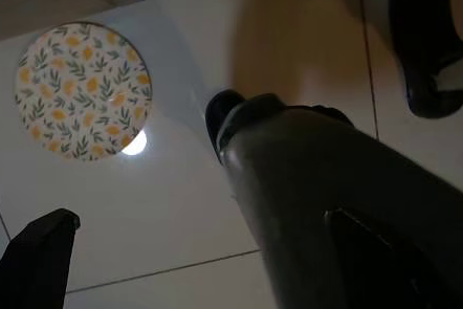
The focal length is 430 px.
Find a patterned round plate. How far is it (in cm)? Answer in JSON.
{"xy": [82, 94], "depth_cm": 61.1}
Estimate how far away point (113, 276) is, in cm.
69.6
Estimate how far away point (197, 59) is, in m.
0.599
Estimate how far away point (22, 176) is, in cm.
64.7
